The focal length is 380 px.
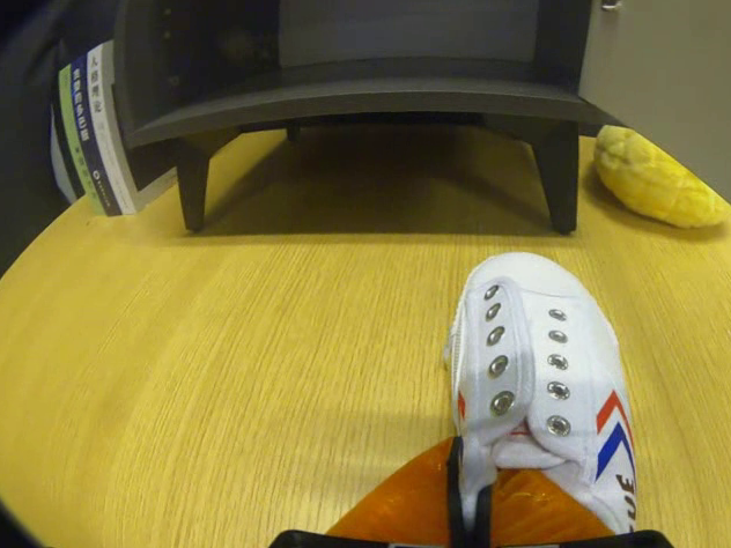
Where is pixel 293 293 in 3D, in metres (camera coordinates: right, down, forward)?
(-0.049, 0.014, 0.253)

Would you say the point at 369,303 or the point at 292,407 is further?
the point at 369,303

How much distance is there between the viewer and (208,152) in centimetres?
30.4

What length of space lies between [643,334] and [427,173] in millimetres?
271

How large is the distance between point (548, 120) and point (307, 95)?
0.17 m

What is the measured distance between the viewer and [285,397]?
7.41 inches

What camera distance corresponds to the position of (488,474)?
0.10 metres

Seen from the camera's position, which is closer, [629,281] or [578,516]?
[578,516]

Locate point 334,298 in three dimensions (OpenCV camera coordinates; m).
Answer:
(-0.020, 0.018, 0.241)

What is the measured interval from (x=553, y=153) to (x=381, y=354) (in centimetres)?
19.7

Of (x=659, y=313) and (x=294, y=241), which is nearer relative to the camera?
(x=659, y=313)

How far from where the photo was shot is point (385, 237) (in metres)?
0.29

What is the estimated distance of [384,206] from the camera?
326 millimetres

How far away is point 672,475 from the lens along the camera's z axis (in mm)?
103

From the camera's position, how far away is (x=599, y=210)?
0.28m

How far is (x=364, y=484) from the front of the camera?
142 mm

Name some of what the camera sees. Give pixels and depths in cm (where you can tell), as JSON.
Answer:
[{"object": "white shoe", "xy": [537, 372]}, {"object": "wooden table", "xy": [190, 384], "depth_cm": 20.5}, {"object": "shoe cabinet", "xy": [375, 83], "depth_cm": 23.8}]

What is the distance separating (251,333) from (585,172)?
0.36 meters
